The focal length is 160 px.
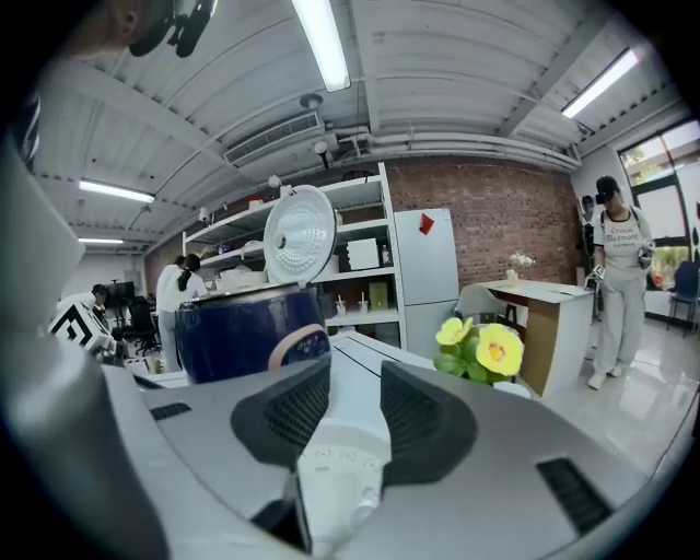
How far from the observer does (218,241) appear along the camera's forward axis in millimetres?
2255

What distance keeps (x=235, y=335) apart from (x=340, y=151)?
245.8cm

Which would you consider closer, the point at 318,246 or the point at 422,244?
the point at 318,246

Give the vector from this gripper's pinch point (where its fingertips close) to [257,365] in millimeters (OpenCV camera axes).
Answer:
(-115, 54, 73)

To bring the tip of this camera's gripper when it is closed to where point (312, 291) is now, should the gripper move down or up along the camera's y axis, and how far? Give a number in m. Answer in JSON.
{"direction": "up", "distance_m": 0.035}

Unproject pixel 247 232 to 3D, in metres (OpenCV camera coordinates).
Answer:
(-1.617, -0.746, 2.217)

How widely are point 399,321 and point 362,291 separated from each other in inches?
30.04

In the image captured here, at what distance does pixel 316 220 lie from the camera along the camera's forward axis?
392 millimetres

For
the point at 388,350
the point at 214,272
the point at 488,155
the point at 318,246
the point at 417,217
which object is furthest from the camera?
the point at 214,272

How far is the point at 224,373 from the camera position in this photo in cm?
16.1

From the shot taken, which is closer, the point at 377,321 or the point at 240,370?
the point at 240,370

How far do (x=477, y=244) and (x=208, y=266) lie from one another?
3.79 metres

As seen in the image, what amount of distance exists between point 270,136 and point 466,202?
249.5 cm

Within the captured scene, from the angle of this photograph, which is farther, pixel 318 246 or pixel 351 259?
pixel 351 259

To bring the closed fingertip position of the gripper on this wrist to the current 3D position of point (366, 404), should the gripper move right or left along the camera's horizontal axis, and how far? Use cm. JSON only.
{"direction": "right", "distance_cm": 3.0}

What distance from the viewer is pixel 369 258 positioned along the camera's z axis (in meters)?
1.44

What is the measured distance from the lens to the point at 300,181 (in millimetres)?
2143

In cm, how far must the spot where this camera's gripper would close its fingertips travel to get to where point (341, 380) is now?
28.9

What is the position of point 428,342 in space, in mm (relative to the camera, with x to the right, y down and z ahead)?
(693, 576, 1423)

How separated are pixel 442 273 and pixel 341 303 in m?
0.96

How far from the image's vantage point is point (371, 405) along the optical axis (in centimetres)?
25.1

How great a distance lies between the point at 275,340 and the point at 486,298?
1.66 metres

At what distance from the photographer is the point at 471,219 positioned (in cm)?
181.4

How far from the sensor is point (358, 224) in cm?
141.3

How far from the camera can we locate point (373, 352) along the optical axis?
0.46 metres

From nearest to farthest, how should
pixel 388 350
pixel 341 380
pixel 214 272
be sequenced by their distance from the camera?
pixel 341 380, pixel 388 350, pixel 214 272

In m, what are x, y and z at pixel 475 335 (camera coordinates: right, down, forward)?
(0.144, 0.064, 0.166)
